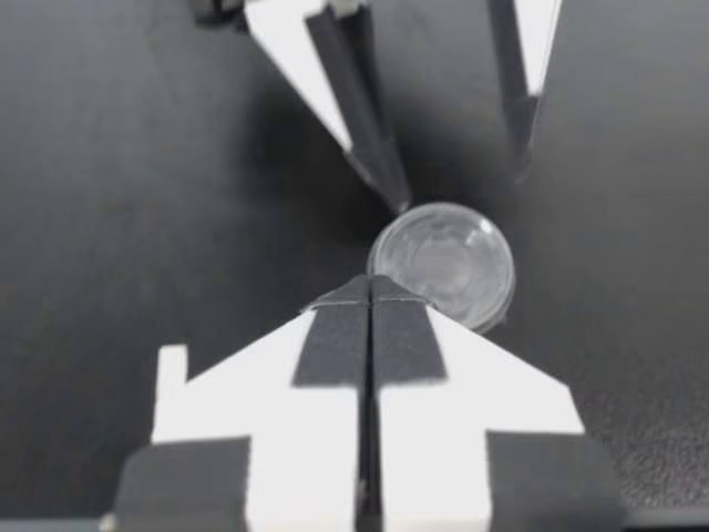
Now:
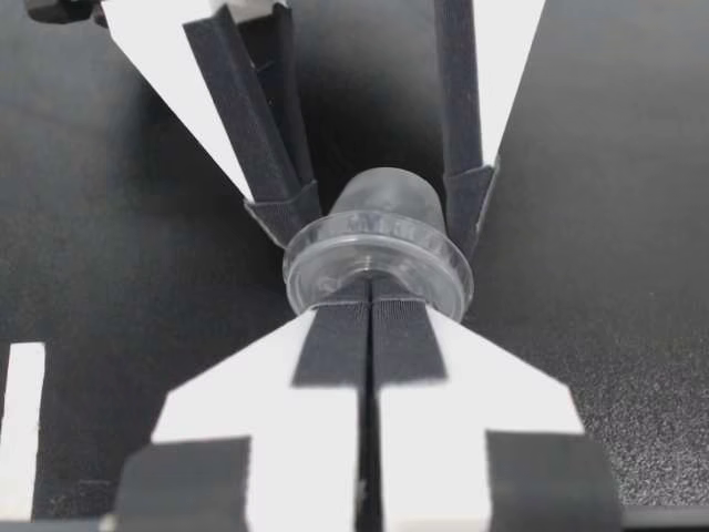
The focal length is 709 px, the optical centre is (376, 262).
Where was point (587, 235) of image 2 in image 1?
[600, 258]
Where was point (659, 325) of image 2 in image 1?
[659, 327]
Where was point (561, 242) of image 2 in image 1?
[579, 264]
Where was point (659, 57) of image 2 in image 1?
[654, 118]
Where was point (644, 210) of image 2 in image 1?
[644, 238]
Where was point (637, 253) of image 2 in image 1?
[640, 271]
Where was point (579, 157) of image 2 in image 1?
[592, 198]
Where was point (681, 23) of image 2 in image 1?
[671, 91]
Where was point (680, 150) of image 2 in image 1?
[673, 191]
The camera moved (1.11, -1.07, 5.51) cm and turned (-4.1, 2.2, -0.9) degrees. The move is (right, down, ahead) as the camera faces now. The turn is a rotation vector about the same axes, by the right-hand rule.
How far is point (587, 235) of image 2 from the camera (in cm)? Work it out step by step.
In image 1: (600, 258)
Lens distortion: small
Without the rotation = (600, 258) rotated by (4.1, -2.2, 0.9) degrees = (571, 211)
Shift in y = 211 - 235 = -24 px
Pixels from centre = 211 - 262 = -51 px
Depth = (focal length * move down - pixels from centre * move ahead) / shift = (709 * (-1.07) - (-51) * 5.51) / (-24) = (-758.63 - (-281.01)) / (-24) = -477.62 / (-24) = 19.9 cm
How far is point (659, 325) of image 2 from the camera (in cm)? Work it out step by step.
In image 1: (659, 327)
Lens distortion: small
Without the rotation = (659, 327) rotated by (4.1, -2.2, 0.9) degrees = (626, 280)
Shift in y = 280 - 325 = -45 px
Pixels from centre = 280 - 262 = 18 px
Depth = (focal length * move down - pixels from centre * move ahead) / shift = (709 * (-1.07) - 18 * 5.51) / (-45) = (-758.63 - 99.18) / (-45) = -857.81 / (-45) = 19.1 cm
